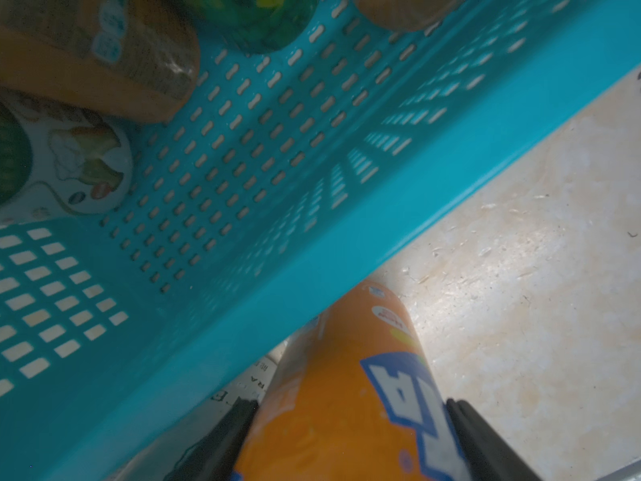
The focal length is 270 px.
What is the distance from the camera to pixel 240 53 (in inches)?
5.75

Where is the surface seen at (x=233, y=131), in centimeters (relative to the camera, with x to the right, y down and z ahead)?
(-4.7, -5.6, 15.6)

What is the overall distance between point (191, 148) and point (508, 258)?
0.19 meters

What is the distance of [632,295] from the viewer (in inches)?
5.40

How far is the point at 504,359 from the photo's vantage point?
0.16 metres

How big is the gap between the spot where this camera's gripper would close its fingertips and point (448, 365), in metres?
0.11

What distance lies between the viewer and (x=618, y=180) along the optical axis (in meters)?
0.13

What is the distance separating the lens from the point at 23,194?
11.9 cm

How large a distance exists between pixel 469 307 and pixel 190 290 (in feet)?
0.57

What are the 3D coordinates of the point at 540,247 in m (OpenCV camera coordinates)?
(0.123, 0.004, 0.140)

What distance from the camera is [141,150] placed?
0.17 meters

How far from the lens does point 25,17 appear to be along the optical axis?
82 millimetres

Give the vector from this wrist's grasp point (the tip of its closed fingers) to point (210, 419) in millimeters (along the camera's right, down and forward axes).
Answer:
(-64, 32, 48)

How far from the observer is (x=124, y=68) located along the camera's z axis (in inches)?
4.42

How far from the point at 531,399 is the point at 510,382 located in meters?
0.02

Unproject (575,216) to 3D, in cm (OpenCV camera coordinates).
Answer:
(13.8, -1.2, 13.4)

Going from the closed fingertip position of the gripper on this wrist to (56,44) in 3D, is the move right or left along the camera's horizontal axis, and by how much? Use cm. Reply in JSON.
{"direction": "left", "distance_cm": 8.7}

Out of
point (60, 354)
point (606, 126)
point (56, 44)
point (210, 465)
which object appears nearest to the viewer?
point (210, 465)

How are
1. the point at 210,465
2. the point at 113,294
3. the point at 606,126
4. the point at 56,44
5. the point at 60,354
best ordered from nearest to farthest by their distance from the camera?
the point at 210,465, the point at 56,44, the point at 606,126, the point at 60,354, the point at 113,294

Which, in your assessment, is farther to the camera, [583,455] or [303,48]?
[583,455]

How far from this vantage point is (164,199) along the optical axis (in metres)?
0.17

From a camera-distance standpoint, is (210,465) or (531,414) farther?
(531,414)

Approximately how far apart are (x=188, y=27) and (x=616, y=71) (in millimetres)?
158

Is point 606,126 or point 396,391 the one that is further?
point 606,126

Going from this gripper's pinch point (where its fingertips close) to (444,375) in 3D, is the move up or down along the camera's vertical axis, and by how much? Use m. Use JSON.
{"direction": "down", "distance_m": 0.028}

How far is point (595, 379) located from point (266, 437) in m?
0.20

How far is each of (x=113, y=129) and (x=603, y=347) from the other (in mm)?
301
